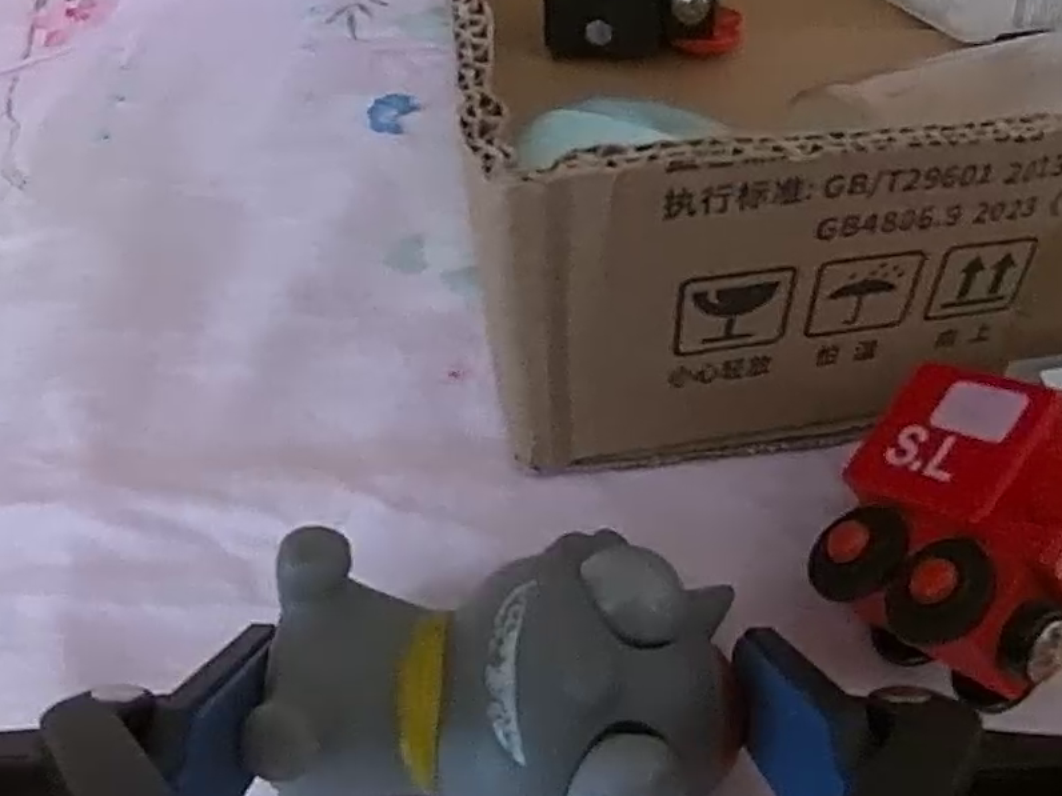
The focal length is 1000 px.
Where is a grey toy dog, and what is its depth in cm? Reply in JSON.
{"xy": [566, 708], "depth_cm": 12.0}
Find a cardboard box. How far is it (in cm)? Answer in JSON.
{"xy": [707, 292], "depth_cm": 15.7}
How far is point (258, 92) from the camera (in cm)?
27.8
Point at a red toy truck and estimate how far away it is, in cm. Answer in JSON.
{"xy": [989, 527], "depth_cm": 14.0}
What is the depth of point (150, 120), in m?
0.27
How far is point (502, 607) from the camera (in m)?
0.13
